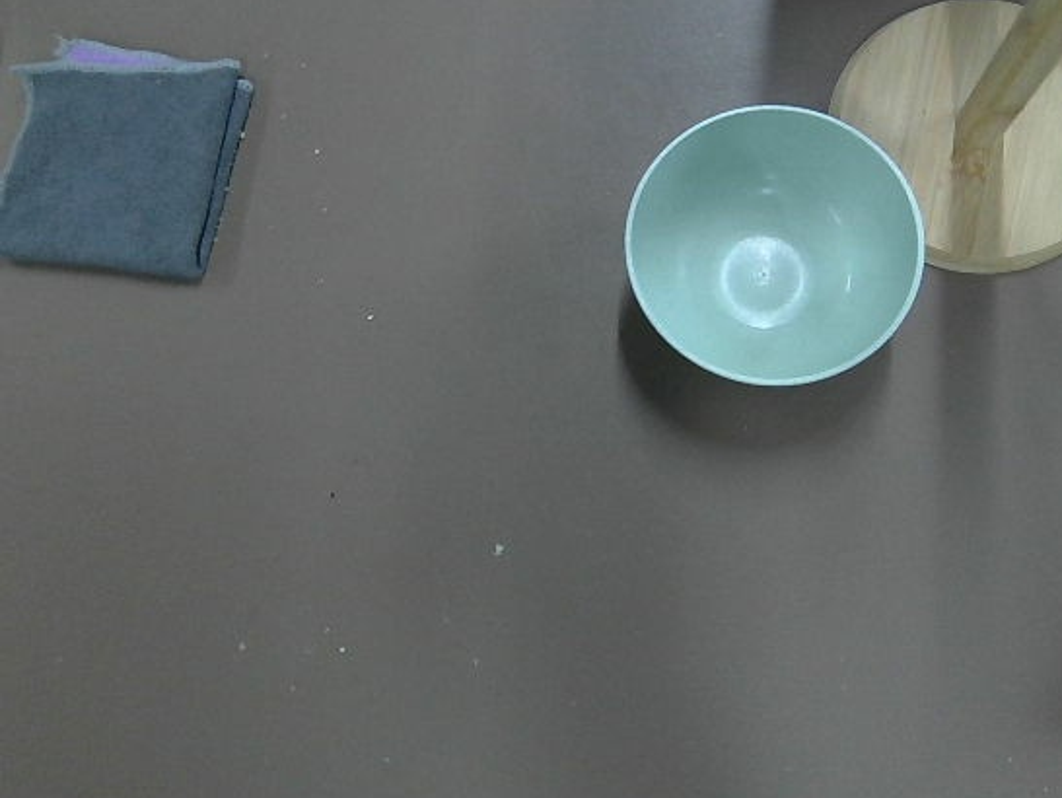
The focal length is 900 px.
quick one: in the image, would the wooden stand seen at (x=987, y=100) go down or up to get to the green bowl seen at (x=775, y=232)? Answer: Down
In this wrist-camera shot, is the wooden stand seen at (x=987, y=100) to the right or the left of the green bowl seen at (x=775, y=232)? Answer: Right
Is the green bowl seen at (x=775, y=232) more than 0.11 m wide from edge to edge? Answer: Yes
